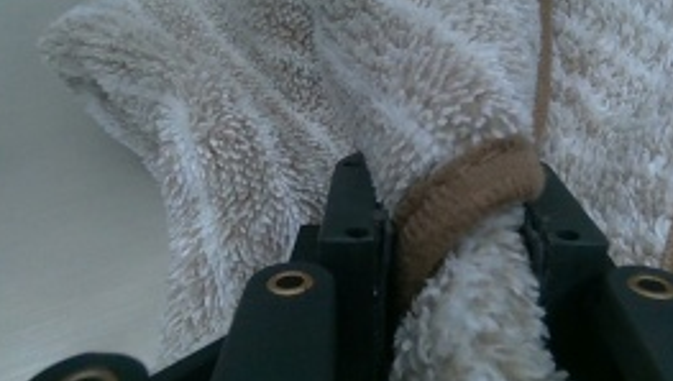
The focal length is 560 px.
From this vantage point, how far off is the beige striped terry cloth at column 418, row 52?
3.6 inches.
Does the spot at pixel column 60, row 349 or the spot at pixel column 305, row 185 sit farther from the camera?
The spot at pixel column 60, row 349.
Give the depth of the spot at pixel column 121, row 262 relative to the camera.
5.3 inches.
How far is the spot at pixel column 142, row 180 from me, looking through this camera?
5.5 inches.
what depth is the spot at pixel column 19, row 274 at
5.4 inches.
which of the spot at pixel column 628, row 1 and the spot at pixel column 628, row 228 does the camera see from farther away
The spot at pixel column 628, row 1.
